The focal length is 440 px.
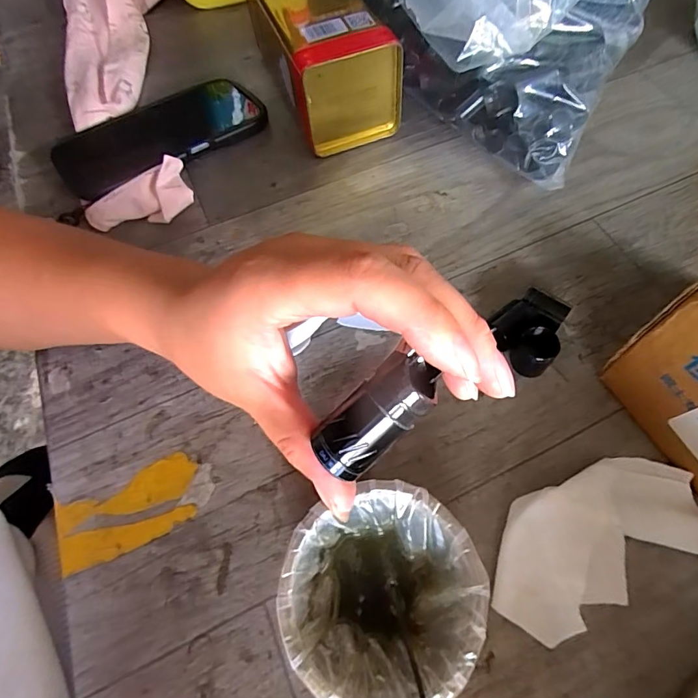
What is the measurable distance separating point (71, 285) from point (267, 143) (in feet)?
0.736

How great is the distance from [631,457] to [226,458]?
23.3 cm

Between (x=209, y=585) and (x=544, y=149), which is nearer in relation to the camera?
(x=209, y=585)

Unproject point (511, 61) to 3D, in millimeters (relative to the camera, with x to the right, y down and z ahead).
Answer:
(116, -206, 298)

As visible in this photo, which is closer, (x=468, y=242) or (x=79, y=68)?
(x=468, y=242)

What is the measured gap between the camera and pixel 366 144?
372 mm

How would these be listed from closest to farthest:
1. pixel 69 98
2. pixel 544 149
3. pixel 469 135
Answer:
pixel 544 149
pixel 469 135
pixel 69 98

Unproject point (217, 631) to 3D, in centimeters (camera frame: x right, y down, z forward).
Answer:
(-6.4, 13.9, 23.4)

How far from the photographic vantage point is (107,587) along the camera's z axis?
0.246m

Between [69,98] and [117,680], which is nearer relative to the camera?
[117,680]

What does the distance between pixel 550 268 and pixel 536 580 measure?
0.198 m

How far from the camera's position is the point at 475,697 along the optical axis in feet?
0.708

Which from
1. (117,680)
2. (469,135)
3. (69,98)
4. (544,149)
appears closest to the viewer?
(117,680)

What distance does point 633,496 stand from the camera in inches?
9.38

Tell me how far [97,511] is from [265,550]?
0.097 m

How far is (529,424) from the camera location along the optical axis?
26.5 centimetres

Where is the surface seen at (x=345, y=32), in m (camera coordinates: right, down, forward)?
(-0.002, -0.235, 0.312)

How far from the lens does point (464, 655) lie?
18.2 cm

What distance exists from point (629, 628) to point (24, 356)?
53.90 inches

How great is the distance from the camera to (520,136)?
1.045 ft

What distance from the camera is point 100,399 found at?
0.289m

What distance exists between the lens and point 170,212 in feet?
1.093

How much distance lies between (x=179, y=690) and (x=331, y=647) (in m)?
0.086
